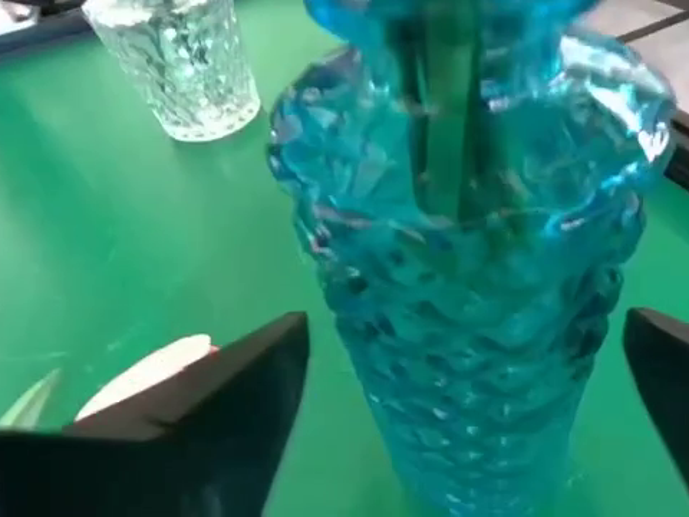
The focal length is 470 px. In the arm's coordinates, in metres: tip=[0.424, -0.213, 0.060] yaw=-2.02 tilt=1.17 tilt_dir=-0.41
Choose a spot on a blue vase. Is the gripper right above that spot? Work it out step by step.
Blue vase: at (477, 273)
Going straight down, the gripper lands at: (463, 442)
Gap right in the image ≈ 0.003 m
Gap up in the image ≈ -0.018 m, after correcting for the viewing angle (in raw pixels, the point is above the landing spot)
Image right, in the arm's axes = (cos(yaw), sin(yaw)) = (cos(-2.02), sin(-2.02)) = (-0.434, -0.901)
Image up, in the arm's axes = (-sin(yaw), cos(yaw)) = (0.901, -0.434)
Move = gap right × image right + gap up × image up = 0.003 × (-0.434, -0.901) + (-0.018) × (0.901, -0.434) = (-0.018, 0.005) m
Goal = tip + move = (0.424, -0.213) + (-0.018, 0.005) = (0.406, -0.208) m
Distance to move = √((-0.018)² + 0.005²) = 0.019 m
Lined up (within 0.02 m)? 0.019 < 0.02, so yes
